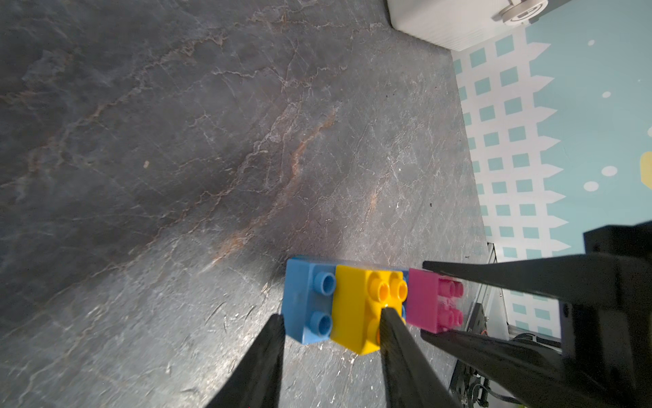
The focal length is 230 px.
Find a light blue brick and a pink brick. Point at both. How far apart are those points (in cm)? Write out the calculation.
Light blue brick: pixel (306, 309), depth: about 9.8 cm
Pink brick: pixel (433, 291), depth: about 13.7 cm
Difference in the image plane: about 7.3 cm
Depth difference = 13.7 - 9.8 = 3.9 cm
Straight-line distance = sqrt(difference in the image plane^2 + depth difference^2) = sqrt(7.3^2 + 3.9^2) = 8.3 cm
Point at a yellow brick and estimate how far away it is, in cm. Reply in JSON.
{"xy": [367, 291], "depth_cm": 9.8}
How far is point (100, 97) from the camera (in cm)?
11.4
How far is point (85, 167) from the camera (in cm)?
10.9
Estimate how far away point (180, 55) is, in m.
0.140
